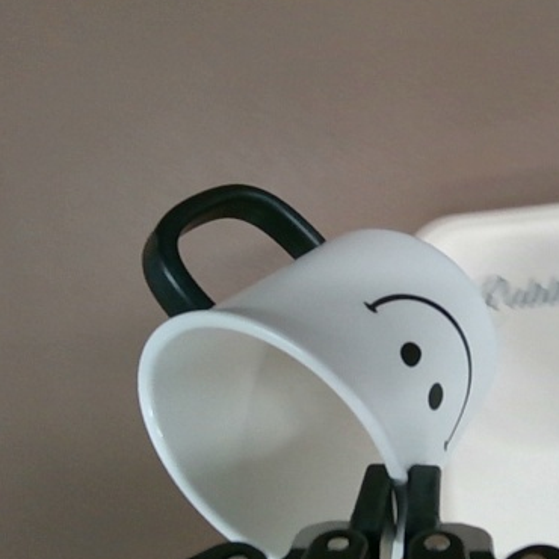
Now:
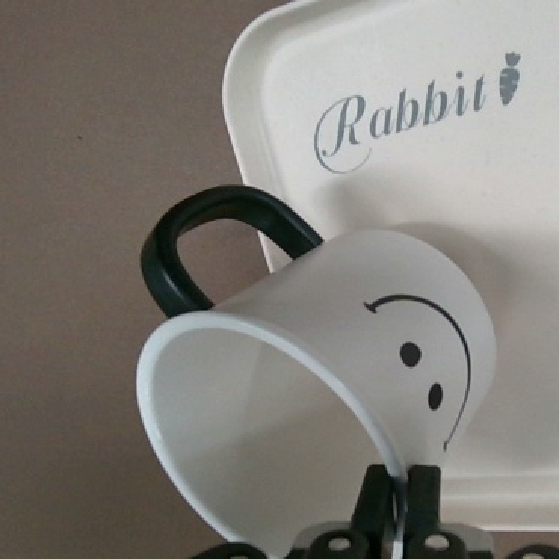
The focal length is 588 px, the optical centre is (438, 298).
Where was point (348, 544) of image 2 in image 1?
on the gripper
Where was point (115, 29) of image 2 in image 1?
[311, 193]
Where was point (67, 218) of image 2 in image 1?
hidden
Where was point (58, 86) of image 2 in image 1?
[248, 222]
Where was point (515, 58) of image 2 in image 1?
out of view
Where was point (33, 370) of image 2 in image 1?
hidden
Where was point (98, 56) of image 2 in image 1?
hidden
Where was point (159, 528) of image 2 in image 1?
out of view
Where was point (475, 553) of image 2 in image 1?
on the gripper
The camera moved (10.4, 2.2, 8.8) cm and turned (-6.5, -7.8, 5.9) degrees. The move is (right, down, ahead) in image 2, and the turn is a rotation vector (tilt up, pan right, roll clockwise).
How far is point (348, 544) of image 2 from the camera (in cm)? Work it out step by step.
Same point in image 1: it moves with the camera, so can't triangulate
Estimated depth: about 11.9 cm
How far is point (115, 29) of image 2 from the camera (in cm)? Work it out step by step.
Same point in image 1: (311, 193)
Lens distortion: small
Corrected for the turn = (311, 193) rotated by (6.5, 7.8, -5.9) degrees = (377, 135)
Parallax in x = 377 - 115 = 262 px
Pixels from centre = 377 - 438 = -61 px
Depth = (focal length * move right - pixels from centre * move ahead) / parallax = (588 * 10.4 - (-61) * 8.8) / 262 = (6115.2 - (-536.8)) / 262 = 6652 / 262 = 25.4 cm
